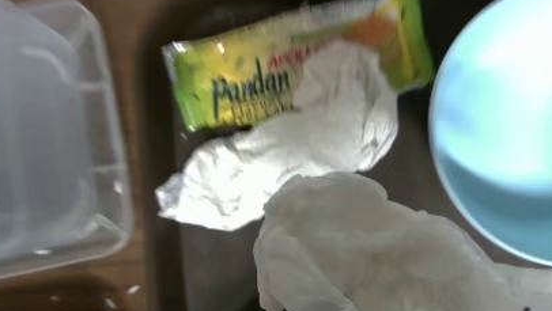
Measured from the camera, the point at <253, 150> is 22.0cm away.
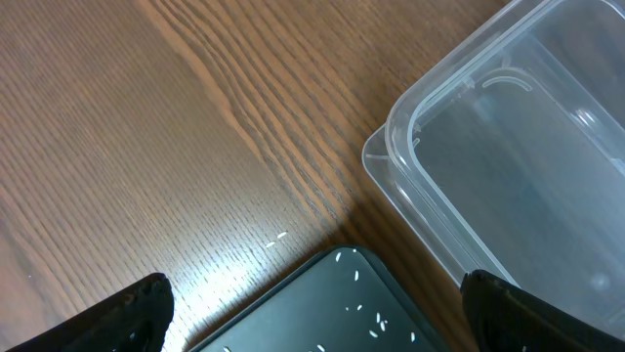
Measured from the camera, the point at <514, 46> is 21.8cm away.
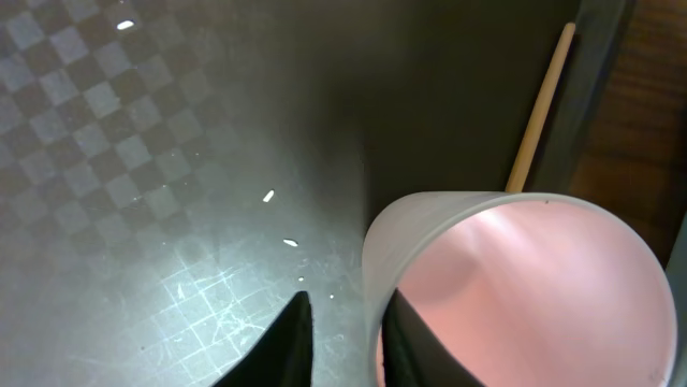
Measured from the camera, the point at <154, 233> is 15.5cm away.
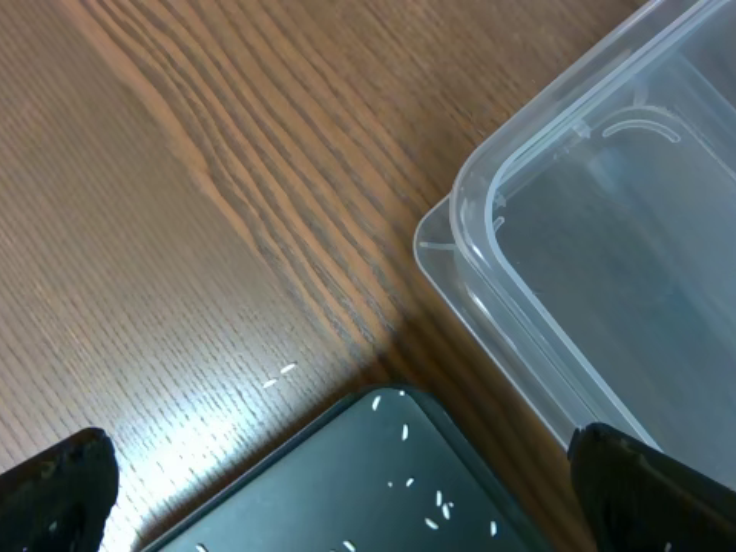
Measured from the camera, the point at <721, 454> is 21.8cm away.
